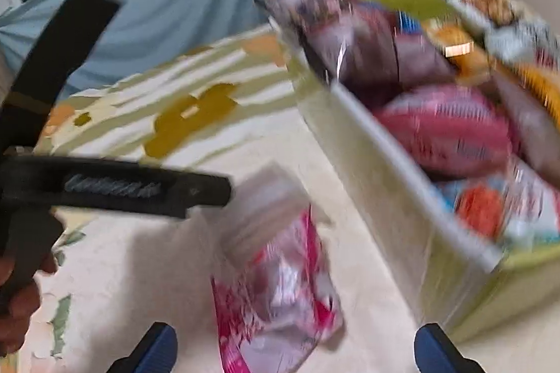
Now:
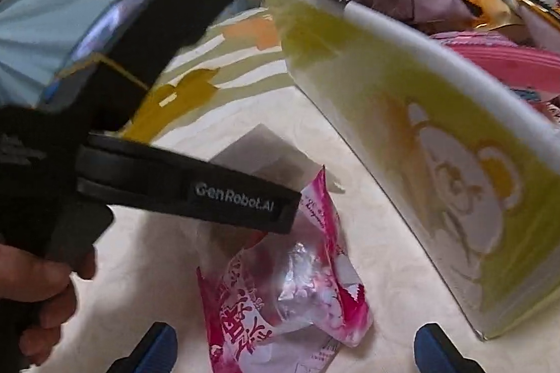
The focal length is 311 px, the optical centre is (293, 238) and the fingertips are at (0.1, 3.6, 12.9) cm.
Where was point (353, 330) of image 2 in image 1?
[323, 331]
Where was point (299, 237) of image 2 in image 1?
[286, 259]
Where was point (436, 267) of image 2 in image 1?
[399, 290]
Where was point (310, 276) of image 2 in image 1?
[293, 288]
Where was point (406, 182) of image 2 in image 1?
[376, 222]
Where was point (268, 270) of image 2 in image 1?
[264, 282]
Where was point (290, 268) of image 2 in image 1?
[279, 282]
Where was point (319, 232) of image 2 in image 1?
[302, 255]
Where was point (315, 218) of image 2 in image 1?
[301, 244]
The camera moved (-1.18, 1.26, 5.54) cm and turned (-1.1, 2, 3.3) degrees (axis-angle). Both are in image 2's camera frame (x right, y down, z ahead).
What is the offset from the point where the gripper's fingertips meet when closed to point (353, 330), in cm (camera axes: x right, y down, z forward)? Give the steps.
Same point in image 1: (323, 331)
Lens distortion: small
Corrected for the turn = (323, 331) rotated by (1.1, -2, -3.3) degrees = (317, 323)
Parallax in x = 317 - 353 = -36 px
Pixels from centre = 317 - 293 = 24 px
Depth = (focal length × move right - pixels from centre × move ahead) / parallax = (311 × (-1.18) - 24 × 5.54) / (-36) = (-366.98 - 132.96) / (-36) = -499.94 / (-36) = 13.9 cm
Right of the camera ≈ 2.8 cm
Down from the camera ≈ 4.3 cm
Offset = (right, down, depth) - fingertips = (2.8, 4.3, 13.9) - (0.1, 3.6, 12.9) = (2.7, 0.7, 1.0) cm
Between the fingers? maybe
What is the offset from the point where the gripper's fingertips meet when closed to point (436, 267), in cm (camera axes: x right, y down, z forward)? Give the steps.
Same point in image 1: (399, 290)
Lens distortion: too large to triangulate
Depth by eye ≈ 17.9 cm
Right of the camera ≈ 8.9 cm
Down from the camera ≈ 1.8 cm
Offset = (right, down, depth) - fingertips = (8.9, 1.8, 17.9) - (0.1, 3.6, 12.9) = (8.8, -1.8, 5.0) cm
Between the fingers? no
